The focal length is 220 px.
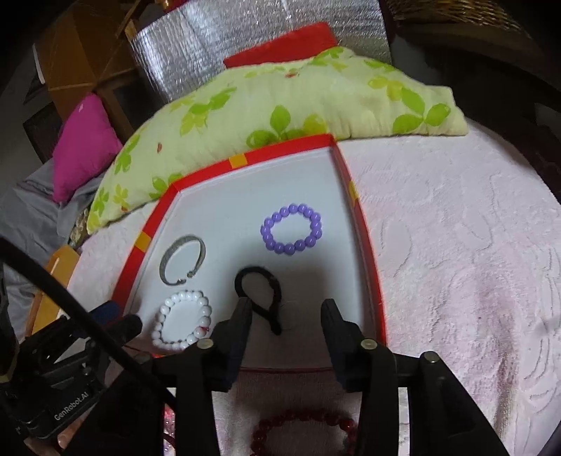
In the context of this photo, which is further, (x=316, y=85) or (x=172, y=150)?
(x=172, y=150)

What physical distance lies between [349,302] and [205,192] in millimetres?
254

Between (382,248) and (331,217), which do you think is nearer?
(382,248)

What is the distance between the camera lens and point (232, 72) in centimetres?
40.5

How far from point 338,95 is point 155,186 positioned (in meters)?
0.346

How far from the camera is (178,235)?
0.255 metres

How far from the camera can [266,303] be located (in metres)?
0.163

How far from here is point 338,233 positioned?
0.185 m

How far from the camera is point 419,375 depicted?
0.204ft

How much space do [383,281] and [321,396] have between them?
9.5 centimetres

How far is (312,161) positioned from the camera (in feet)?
0.867

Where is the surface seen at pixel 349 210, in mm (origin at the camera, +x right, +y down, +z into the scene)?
(62, -35, 197)

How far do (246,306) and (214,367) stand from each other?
0.043 metres

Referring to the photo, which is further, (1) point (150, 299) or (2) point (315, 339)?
(1) point (150, 299)

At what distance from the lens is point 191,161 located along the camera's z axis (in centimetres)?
31.1

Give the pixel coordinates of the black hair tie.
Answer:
(261, 291)

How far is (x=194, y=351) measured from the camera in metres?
0.073

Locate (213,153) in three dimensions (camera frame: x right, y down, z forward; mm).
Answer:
(-112, -146, 301)
